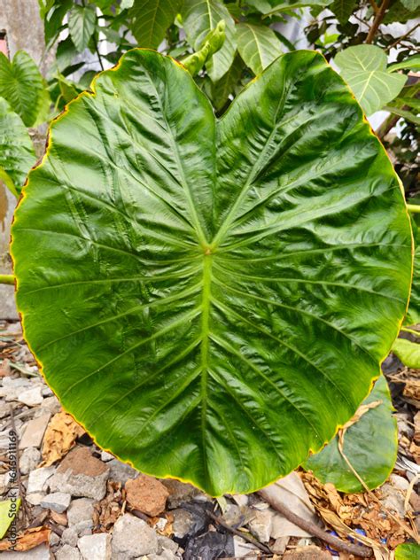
Operator: Please check if the gray rock located at <133, 538>'s width goes beyond 1 in. (yes/no)
Robot: yes
Operator: Between the twig located at <316, 529> and the large green leaf located at <213, 266>, which is nearer the lens? Tell me briefly.
Robot: That would be the large green leaf.
Operator: need width of the large green leaf located at <213, 266>
Tell me briefly.
Robot: Close to 17.5 in.
Operator: Tell me the distance from the viewpoint to the gray rock located at <133, 538>. Tell me briefly.
Robot: That's 26.7 in.
